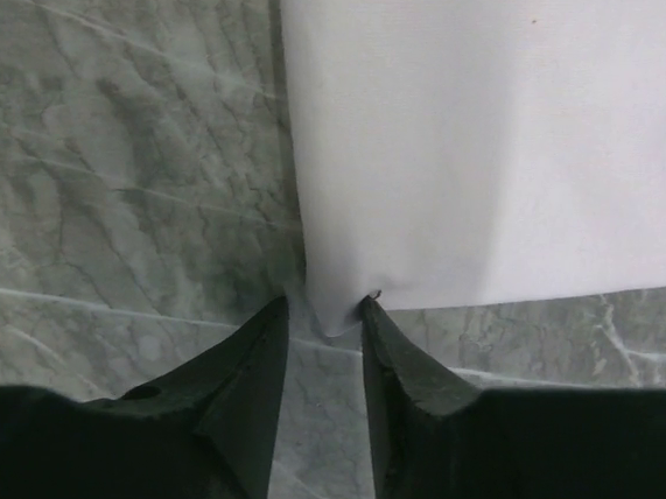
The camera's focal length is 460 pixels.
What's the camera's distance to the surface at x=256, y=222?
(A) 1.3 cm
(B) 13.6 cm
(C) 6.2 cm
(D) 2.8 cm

B

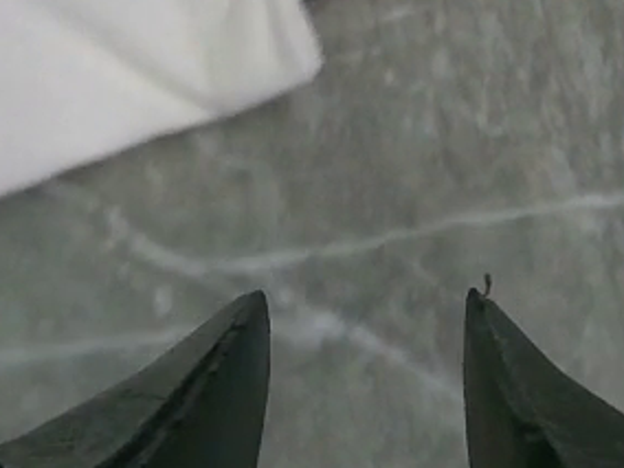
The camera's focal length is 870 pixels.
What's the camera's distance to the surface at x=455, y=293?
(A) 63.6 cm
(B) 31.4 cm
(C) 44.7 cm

B

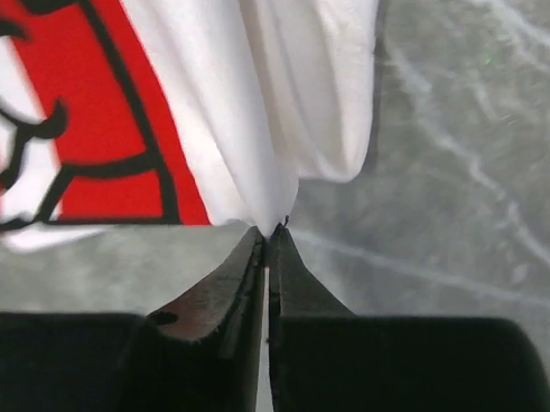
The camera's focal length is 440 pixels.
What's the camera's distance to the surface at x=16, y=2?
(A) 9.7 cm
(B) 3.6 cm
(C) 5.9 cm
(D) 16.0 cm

D

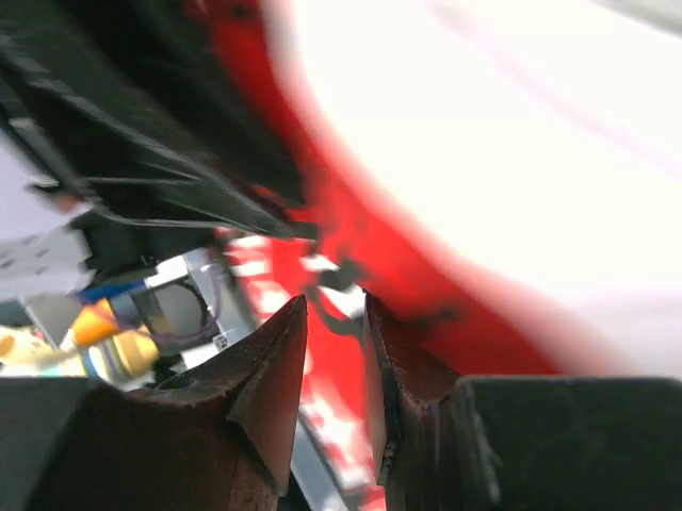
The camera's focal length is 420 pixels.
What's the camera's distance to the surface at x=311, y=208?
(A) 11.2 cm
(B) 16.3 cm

B

